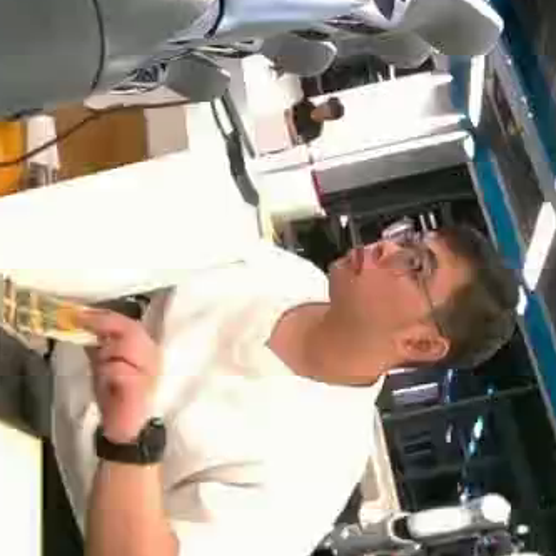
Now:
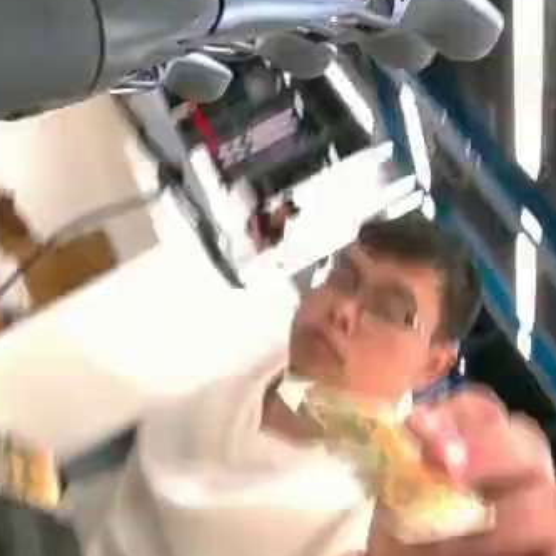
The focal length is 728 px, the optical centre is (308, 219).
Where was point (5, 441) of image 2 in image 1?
[7, 280]
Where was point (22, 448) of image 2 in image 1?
[21, 287]
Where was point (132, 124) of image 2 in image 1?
hidden
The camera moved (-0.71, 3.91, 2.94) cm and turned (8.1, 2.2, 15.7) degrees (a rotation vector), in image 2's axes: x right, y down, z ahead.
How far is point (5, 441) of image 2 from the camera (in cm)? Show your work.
Same point in image 1: (7, 280)
Lens distortion: small
With the camera's turn undone = (7, 280) rotated by (-8.1, -2.2, -15.7) degrees = (8, 474)
Shift in y = 474 − 441 = 33 px
Pixels from centre = 474 − 219 = 255 px
Depth = (focal length × move down − pixels from centre × move ahead) ÷ shift = (728 × 3.91 − 255 × 2.94) ÷ 33 = (2846.48 − 749.7) ÷ 33 = 2096.78 ÷ 33 = 63.5 cm
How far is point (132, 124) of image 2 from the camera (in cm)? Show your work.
Same point in image 1: hidden, so can't triangulate
Depth by eye ≈ 63.2 cm
